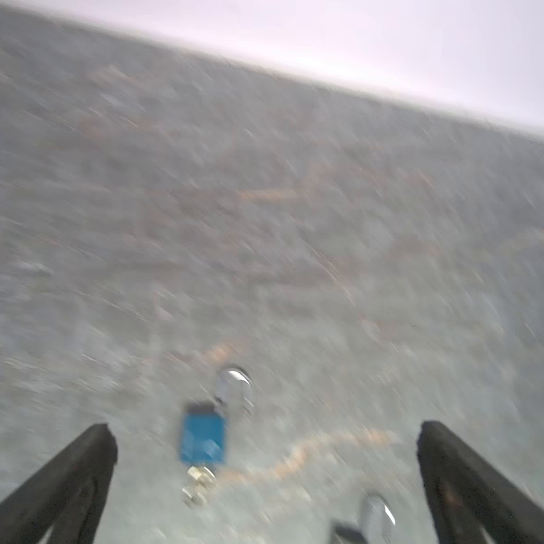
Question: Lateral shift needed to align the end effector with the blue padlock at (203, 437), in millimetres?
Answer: left: 45 millimetres

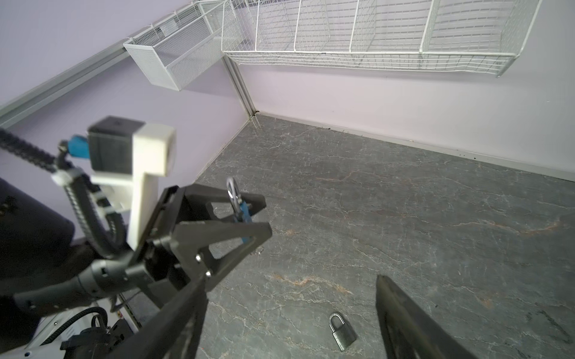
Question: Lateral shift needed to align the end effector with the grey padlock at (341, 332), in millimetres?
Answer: right: 94 millimetres

